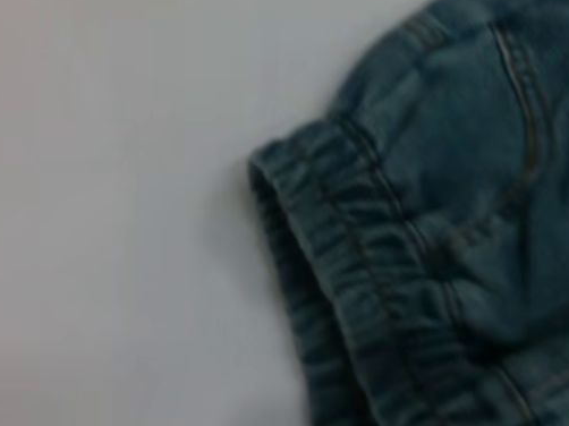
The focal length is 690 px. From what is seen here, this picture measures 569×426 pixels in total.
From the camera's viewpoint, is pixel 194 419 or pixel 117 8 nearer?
pixel 194 419

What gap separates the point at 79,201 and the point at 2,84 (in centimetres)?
6.8

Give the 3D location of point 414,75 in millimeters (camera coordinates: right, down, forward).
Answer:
(50, -54, 275)

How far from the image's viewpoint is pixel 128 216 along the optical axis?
0.262 metres

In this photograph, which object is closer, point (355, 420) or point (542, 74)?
point (355, 420)

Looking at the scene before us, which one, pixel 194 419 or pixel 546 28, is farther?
pixel 546 28

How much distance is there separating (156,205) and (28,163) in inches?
2.25

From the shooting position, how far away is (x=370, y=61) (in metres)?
0.279

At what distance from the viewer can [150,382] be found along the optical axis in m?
0.237

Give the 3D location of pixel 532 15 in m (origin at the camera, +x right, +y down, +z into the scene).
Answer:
(0.099, -0.079, 0.288)

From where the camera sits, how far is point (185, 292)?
0.249 metres

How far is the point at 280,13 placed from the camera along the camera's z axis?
295 mm

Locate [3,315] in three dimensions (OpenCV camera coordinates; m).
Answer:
(-0.103, 0.038, 0.250)

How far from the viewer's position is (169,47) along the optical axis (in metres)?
0.291

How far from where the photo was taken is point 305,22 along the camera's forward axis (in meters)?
0.292

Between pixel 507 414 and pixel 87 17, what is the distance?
0.751ft

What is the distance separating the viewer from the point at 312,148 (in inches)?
10.23

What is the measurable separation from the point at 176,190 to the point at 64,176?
4.6cm

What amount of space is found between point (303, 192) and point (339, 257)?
0.029 metres

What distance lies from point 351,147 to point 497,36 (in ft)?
0.254

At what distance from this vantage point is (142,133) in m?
0.276
